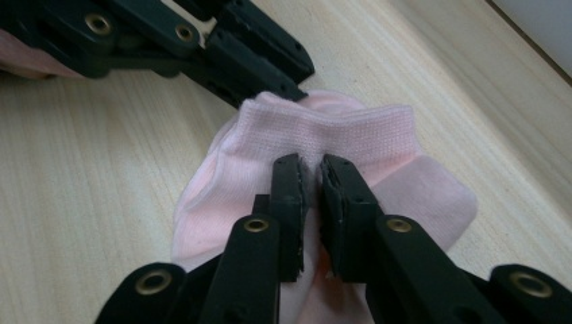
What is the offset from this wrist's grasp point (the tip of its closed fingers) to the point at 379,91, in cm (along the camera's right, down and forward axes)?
(3.5, -3.9, 2.2)

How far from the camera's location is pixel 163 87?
14.1 centimetres

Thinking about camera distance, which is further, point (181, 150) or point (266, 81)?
point (181, 150)

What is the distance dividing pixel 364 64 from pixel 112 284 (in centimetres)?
14.4

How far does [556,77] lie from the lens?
13.2 cm

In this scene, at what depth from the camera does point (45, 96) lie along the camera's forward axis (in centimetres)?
14.3

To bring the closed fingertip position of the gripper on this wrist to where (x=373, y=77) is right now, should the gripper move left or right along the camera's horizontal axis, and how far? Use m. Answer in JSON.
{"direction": "right", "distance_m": 0.032}

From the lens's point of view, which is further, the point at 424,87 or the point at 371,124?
the point at 424,87

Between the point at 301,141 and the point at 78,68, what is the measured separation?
0.066 meters

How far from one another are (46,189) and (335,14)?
15.9cm

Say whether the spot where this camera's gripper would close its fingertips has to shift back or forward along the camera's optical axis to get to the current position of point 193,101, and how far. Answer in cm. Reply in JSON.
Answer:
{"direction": "forward", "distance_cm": 2.6}

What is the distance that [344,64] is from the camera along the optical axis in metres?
0.141

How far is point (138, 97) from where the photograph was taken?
0.140m

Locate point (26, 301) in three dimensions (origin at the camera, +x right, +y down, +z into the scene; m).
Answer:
(-0.100, 0.054, 0.113)

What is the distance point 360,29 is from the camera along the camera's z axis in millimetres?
147

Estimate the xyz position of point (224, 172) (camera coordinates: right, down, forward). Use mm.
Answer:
(-19, 3, 91)

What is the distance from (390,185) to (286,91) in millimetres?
49

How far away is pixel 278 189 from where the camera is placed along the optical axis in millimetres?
75

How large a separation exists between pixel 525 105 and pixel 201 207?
0.467ft

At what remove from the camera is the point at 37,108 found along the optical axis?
14.1cm

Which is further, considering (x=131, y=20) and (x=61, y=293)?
(x=61, y=293)

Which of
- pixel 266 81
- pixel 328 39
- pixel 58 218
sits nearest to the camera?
pixel 266 81

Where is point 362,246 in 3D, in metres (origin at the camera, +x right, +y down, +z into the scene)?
(0.019, 0.021, 0.071)

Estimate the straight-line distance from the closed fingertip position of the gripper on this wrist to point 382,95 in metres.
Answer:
0.056

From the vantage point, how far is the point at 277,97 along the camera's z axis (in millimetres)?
90

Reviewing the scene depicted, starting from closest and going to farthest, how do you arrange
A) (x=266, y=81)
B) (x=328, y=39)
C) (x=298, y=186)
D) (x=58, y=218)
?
(x=298, y=186)
(x=266, y=81)
(x=58, y=218)
(x=328, y=39)
